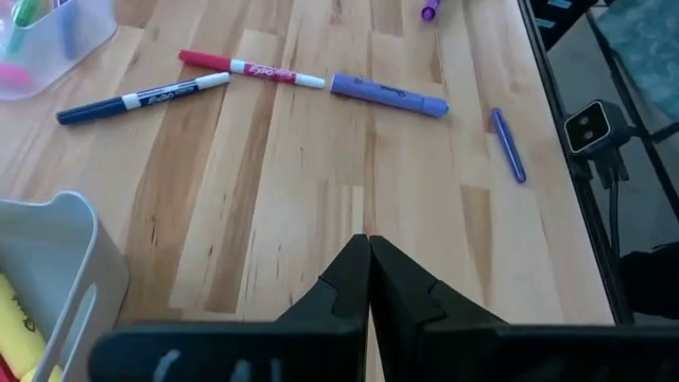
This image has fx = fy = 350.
**If x runs from the photo's left edge rightward, is the red marker at pixel (196,58)'s x minus the purple marker at pixel (352,86)'s x negative?**
yes

**If a person has spotted the purple marker at pixel (352,86), is looking rightward in the picture the right advice for finding the red marker at pixel (196,58)?**
no

**Does hugging the left side of the frame give more or less clearance from the white bin at pixel (62,261) than hugging the right side?**
less

**Which half of the picture (right or left) would you mask so that the part of the white bin at pixel (62,261) stays visible?**
right

